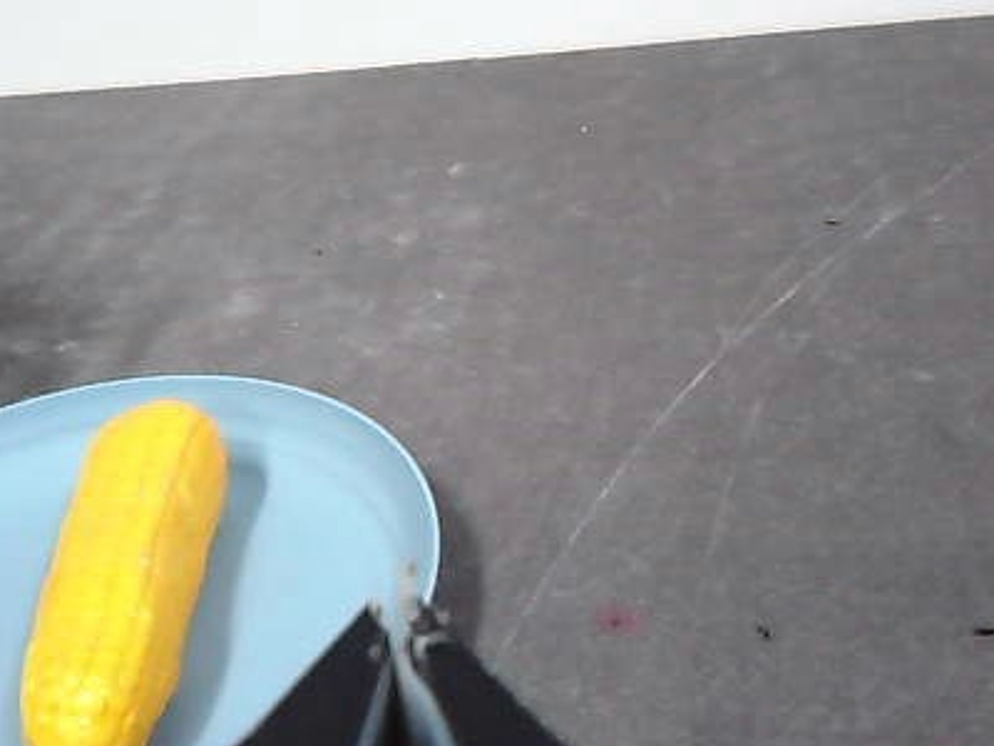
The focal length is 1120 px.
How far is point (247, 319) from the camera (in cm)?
47.1
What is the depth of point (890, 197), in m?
0.487
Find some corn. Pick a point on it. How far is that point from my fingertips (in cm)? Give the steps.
Where the fingertips would meet: pixel (396, 630), depth ≈ 13.4 cm
Corn: pixel (120, 590), depth ≈ 27.4 cm
Forward = object depth - fingertip depth = 27.4 - 13.4 = 14.0 cm
Right of the fingertips ≈ -6.8 cm
Down from the fingertips ≈ 1.7 cm
Straight-line distance = √(forward² + right² + down²) = √(14.0² + (-6.8)² + 1.7²) = 15.7 cm
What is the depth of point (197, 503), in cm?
32.0
